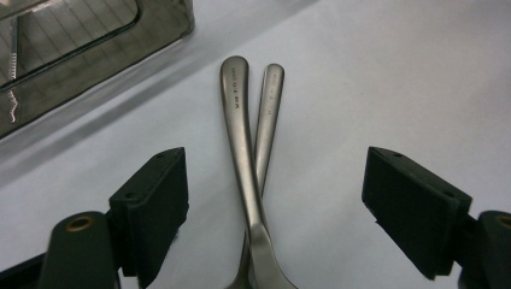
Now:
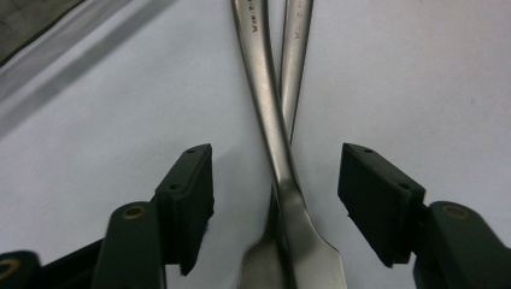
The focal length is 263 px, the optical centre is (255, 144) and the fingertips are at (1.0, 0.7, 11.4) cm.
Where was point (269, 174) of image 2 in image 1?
[243, 221]
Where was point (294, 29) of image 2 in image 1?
[267, 108]
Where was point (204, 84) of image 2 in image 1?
[194, 145]
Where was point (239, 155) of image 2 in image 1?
[218, 205]
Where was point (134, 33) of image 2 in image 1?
[143, 103]
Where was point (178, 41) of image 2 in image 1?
[177, 111]
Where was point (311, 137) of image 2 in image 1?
[280, 193]
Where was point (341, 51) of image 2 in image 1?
[304, 125]
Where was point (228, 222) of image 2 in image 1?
[204, 265]
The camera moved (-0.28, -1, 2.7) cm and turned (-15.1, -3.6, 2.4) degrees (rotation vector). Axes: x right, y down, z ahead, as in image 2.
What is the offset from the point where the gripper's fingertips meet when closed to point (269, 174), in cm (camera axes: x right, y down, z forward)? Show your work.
Match in image 1: (243, 221)
Lens distortion: small
Corrected for the turn = (243, 221) rotated by (15.1, 3.6, -2.4) degrees = (261, 150)
Shift in y = 150 - 174 = -24 px
Pixels from centre = 150 - 144 = 6 px
Depth = (focal length * move down - pixels from centre * move ahead) / shift = (263 * (-1) - 6 * 2.7) / (-24) = (-263 - 16.2) / (-24) = -279.2 / (-24) = 11.6 cm
Right of the camera = (x - centre x) * depth / focal length = (269 - 255) * 11.6 / 263 = 0.6 cm
Down from the camera = (y - centre y) * depth / focal length = (174 - 144) * 11.6 / 263 = 1.3 cm
Offset = (right, down, depth) - fingertips = (0.6, 1.3, 11.6) - (1.0, 0.7, 11.4) = (-0.4, 0.6, 0.2) cm
Would closing now pinch that exact spot? yes
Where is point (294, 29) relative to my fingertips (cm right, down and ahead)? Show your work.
Match in image 1: (267, 108)
Lens distortion: small, but the parallax is too slight for a reliable depth
Depth: about 12.5 cm
Right of the camera = (x - centre x) * depth / focal length = (294 - 255) * 12.5 / 263 = 1.9 cm
Down from the camera = (y - centre y) * depth / focal length = (29 - 144) * 12.5 / 263 = -5.5 cm
Offset = (right, down, depth) - fingertips = (1.9, -5.5, 12.5) - (1.0, 0.7, 11.4) = (0.9, -6.2, 1.1) cm
Would closing now pinch that exact spot? no
